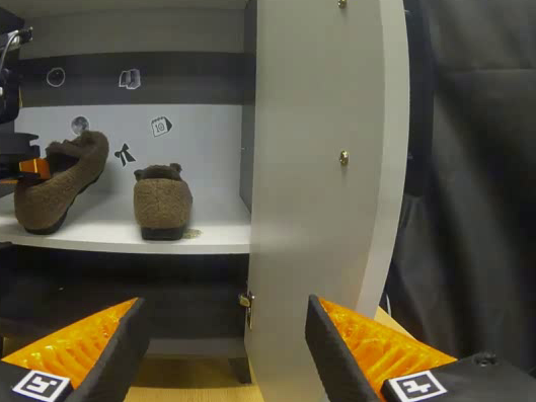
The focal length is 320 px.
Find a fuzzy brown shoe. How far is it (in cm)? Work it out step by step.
Pixel: (162, 194)
Endpoints: (134, 201), (192, 201)
Size in the image = 192 − 134 = 58 px
Physical size ≈ 7.7 cm
Depth = focal length × physical size ÷ size in the image = 320 × 7.7 ÷ 58 = 42.5 cm
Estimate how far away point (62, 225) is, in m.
0.439
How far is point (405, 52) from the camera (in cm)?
13.1
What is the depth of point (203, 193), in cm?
67.2
